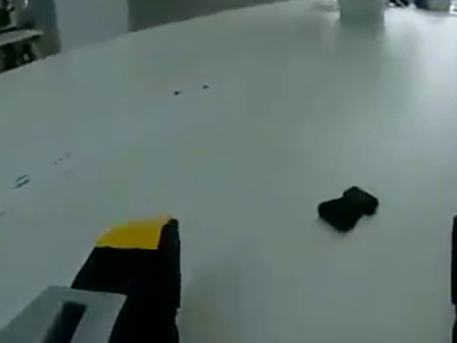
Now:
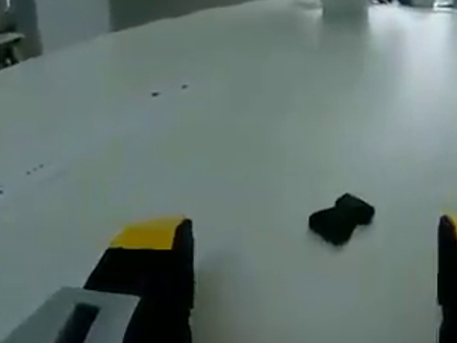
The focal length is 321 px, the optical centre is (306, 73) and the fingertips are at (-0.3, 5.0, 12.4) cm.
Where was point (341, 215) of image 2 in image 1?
[347, 205]
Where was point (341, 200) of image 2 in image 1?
[348, 192]
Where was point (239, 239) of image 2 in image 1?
[246, 235]
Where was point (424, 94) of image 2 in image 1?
[439, 99]
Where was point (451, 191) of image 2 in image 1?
out of view
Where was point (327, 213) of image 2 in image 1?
[335, 203]
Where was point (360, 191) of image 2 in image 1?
[367, 186]
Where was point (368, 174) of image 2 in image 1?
[378, 174]
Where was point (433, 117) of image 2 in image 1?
[448, 122]
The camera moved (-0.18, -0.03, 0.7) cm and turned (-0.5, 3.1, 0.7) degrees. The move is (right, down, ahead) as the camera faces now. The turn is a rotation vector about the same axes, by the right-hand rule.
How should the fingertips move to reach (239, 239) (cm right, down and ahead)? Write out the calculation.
In image 1: (246, 235)
Lens distortion: too large to triangulate
Depth: about 13.9 cm
Right of the camera: about -3.2 cm
Down from the camera: about 8.1 cm
From the fingertips = (right, down, depth) - fingertips = (-3.2, 8.1, 13.9) - (-0.3, 5.0, 12.4) = (-2.9, 3.1, 1.5) cm
Would closing now pinch that exact spot? no
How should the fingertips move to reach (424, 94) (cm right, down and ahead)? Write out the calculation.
In image 1: (439, 99)
Lens distortion: small
Corrected for the turn = (439, 99) rotated by (0.5, -3.1, -0.7) degrees = (419, 94)
Disparity in x = 419 - 424 = -5 px, too small to triangulate
Depth: about 31.0 cm
Right of the camera: about 12.0 cm
Down from the camera: about 2.1 cm
From the fingertips = (right, down, depth) - fingertips = (12.0, 2.1, 31.0) - (-0.3, 5.0, 12.4) = (12.3, -2.9, 18.6) cm
Would closing now pinch that exact spot? no
